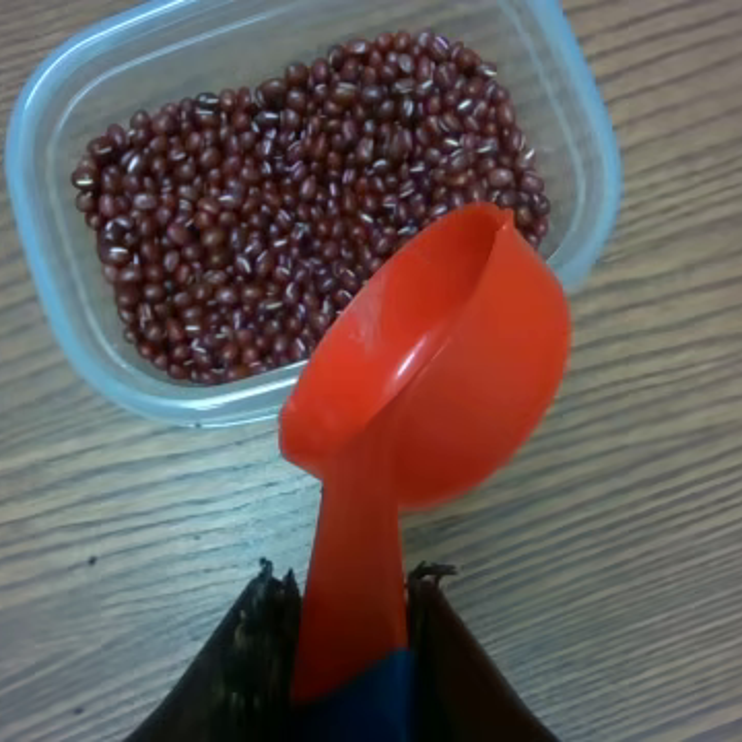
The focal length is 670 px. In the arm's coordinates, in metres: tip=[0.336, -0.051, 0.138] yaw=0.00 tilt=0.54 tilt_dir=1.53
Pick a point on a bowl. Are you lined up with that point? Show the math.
Bowl: pixel (174, 50)
Spot straight below the gripper: (350, 508)
Error right in the image ≈ -0.052 m
Error up in the image ≈ 0.134 m
Image right, in the arm's axes = (cos(yaw), sin(yaw)) = (cos(0.00), sin(0.00)) = (1.000, 0.000)
Image up, in the arm's axes = (-sin(yaw), cos(yaw)) = (0.000, 1.000)
Move = error right × image right + error up × image up = -0.052 × (1.000, 0.000) + 0.134 × (0.000, 1.000) = (-0.052, 0.134) m
Target = tip + move = (0.336, -0.051) + (-0.052, 0.134) = (0.284, 0.083) m
Length of the move = √((-0.052)² + 0.134²) = 0.144 m
Lined up (within 0.02 m)? 0.144 ≥ 0.02, so no
